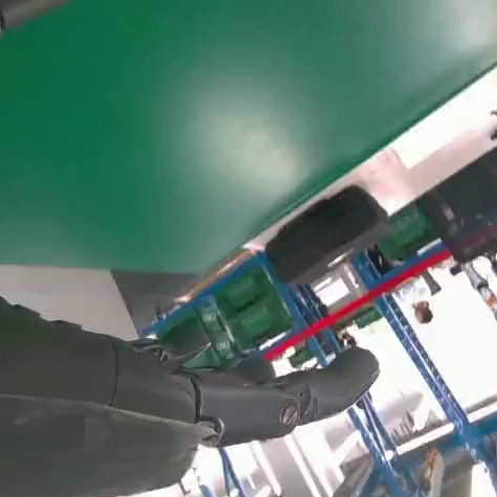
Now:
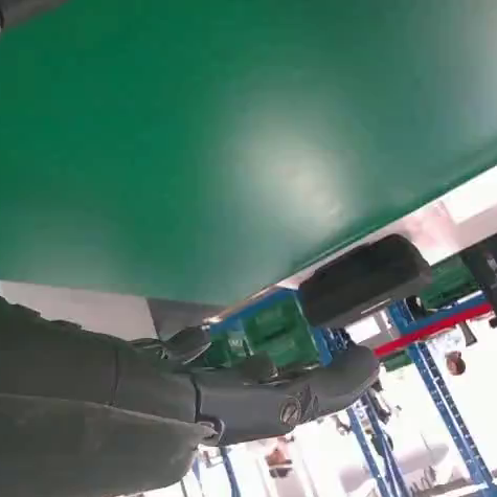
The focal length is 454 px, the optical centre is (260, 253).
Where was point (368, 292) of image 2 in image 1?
[332, 245]
